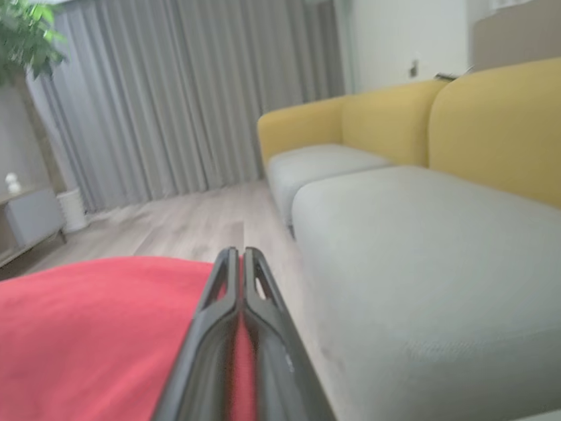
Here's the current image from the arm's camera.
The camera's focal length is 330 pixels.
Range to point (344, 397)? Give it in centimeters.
Approximately 81.7 cm.
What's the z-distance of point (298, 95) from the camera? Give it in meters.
Approximately 3.451 m.
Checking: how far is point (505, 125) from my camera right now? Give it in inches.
Approximately 41.5 in.
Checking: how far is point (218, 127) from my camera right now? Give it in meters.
Approximately 3.416 m.
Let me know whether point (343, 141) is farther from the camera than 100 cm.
Yes.
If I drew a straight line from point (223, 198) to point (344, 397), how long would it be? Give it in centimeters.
Approximately 235.6 cm.
